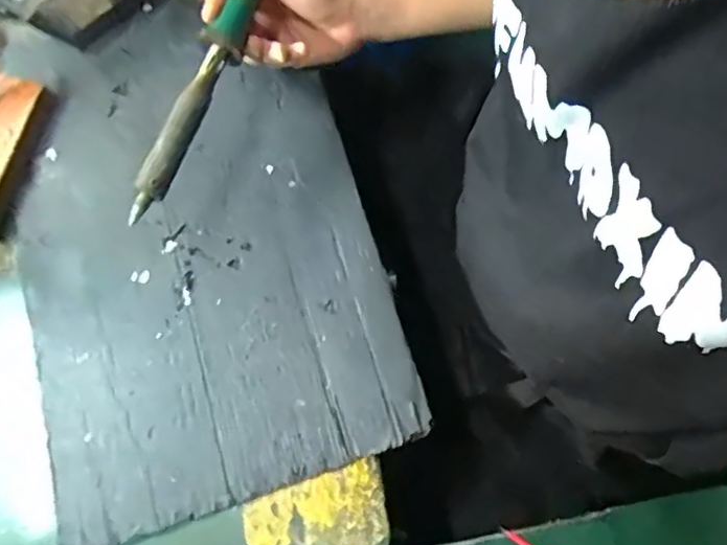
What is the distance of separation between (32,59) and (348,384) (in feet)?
1.174

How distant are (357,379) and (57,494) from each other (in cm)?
21.5

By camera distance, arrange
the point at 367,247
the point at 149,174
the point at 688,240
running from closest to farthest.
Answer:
the point at 688,240 → the point at 149,174 → the point at 367,247

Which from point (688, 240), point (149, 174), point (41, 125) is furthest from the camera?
point (41, 125)

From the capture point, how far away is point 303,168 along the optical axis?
19.43 inches

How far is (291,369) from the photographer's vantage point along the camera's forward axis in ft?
1.491

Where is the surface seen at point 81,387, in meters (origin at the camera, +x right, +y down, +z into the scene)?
(-0.196, 0.081, 0.459)

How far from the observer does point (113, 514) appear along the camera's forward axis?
434mm

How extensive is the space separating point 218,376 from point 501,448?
10.45 inches

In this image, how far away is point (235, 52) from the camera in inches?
17.50

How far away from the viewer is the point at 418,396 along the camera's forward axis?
1.425 ft

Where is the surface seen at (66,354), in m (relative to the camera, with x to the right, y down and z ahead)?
(-0.209, 0.058, 0.465)

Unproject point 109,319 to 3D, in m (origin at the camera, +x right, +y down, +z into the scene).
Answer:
(-0.183, 0.034, 0.473)

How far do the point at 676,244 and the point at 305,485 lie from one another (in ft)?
1.014

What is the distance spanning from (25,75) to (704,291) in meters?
0.518

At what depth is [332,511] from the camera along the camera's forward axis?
426mm

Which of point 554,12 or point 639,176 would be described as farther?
point 554,12

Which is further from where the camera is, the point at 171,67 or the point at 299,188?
the point at 171,67

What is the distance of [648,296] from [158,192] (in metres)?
0.310

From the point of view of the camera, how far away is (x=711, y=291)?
209 millimetres

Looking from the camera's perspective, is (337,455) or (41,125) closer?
(337,455)

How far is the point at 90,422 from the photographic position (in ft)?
1.485

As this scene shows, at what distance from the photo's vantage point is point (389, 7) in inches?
19.12
